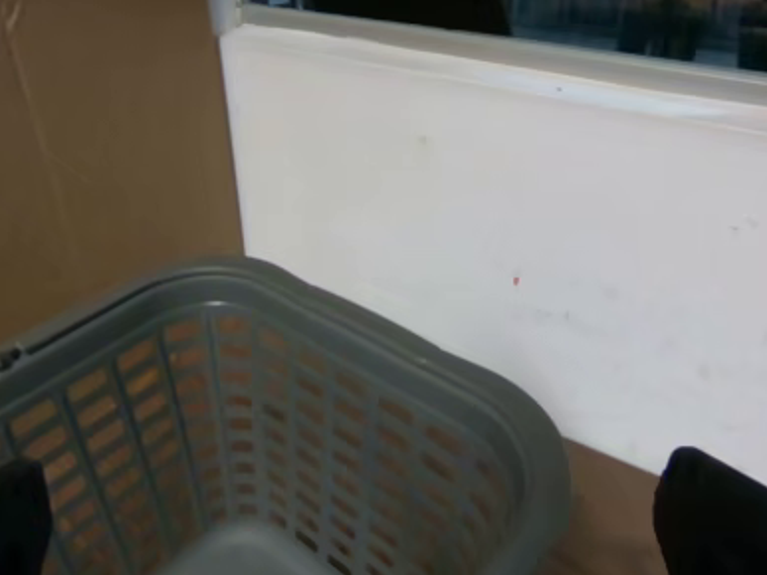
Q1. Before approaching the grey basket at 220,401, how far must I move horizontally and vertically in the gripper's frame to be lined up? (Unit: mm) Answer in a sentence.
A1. Aligning the claw with the grey basket at 220,401 in the gripper's frame takes 98 mm to the left and 238 mm down.

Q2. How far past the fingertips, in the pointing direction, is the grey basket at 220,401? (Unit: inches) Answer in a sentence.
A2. Measured along the approach axis, the fingertips are short of the grey basket at 220,401 by 12.3 in.

